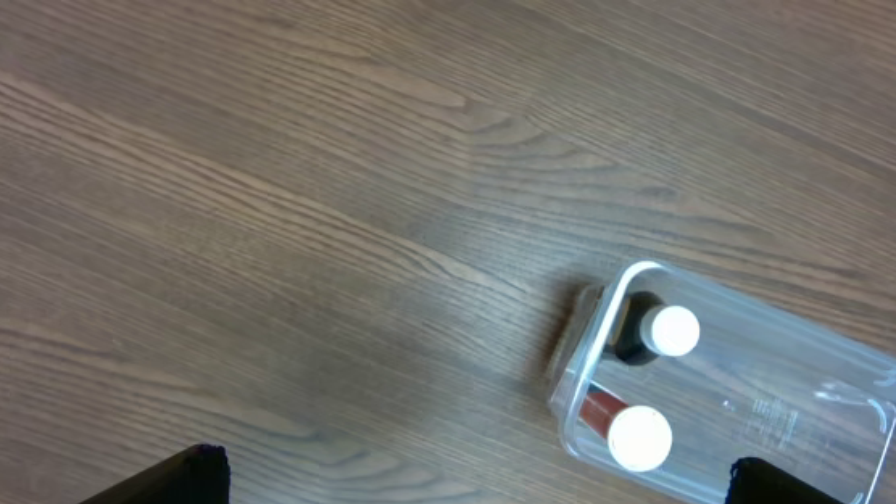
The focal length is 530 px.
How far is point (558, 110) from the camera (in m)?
0.42
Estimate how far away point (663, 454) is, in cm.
27.7
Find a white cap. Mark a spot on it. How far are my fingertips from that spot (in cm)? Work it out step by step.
Where the fingertips would meet: pixel (471, 476), depth ≈ 9.5 cm
White cap: pixel (640, 437), depth ≈ 27.6 cm
Ahead = object depth - fingertip depth = 27.6 - 9.5 = 18.1 cm
Right of the fingertips ≈ 8.8 cm
Down from the fingertips ≈ 4.3 cm
Distance = sqrt(ahead^2 + right^2 + down^2) = sqrt(18.1^2 + 8.8^2 + 4.3^2) = 20.6 cm
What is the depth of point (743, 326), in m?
0.43
